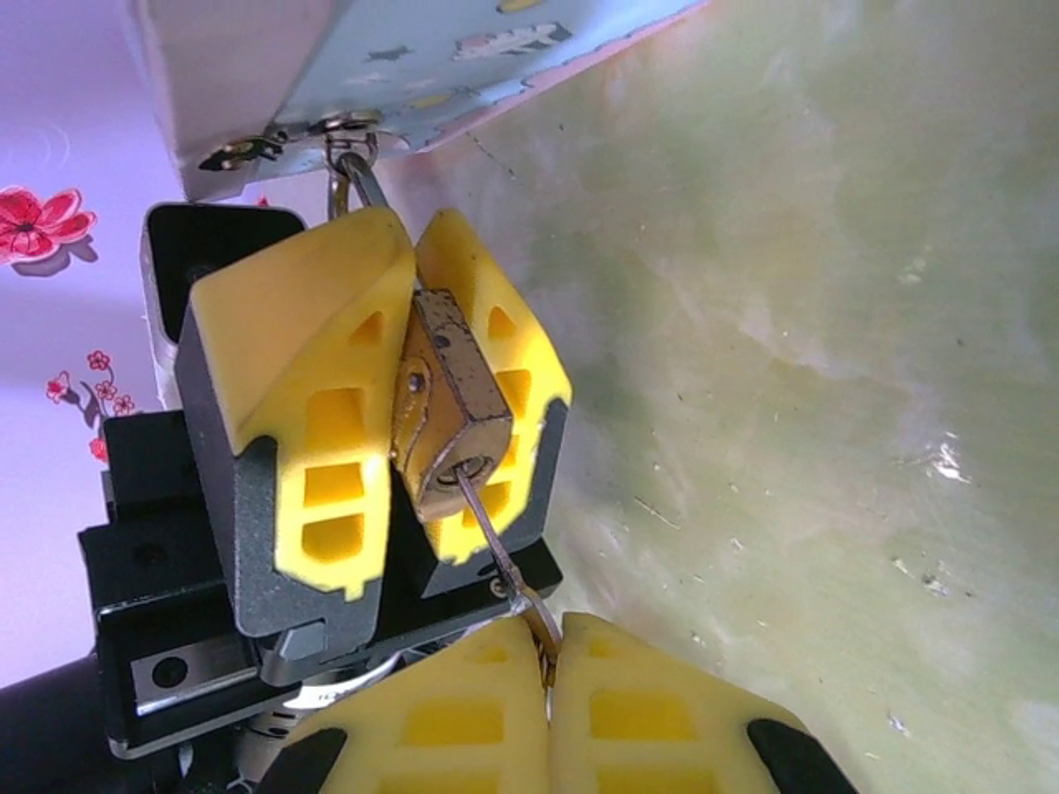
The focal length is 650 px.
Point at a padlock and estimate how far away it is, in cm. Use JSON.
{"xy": [444, 406], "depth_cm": 9.2}
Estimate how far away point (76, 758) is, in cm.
15.9
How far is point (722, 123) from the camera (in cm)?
9.8
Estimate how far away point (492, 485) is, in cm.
12.7
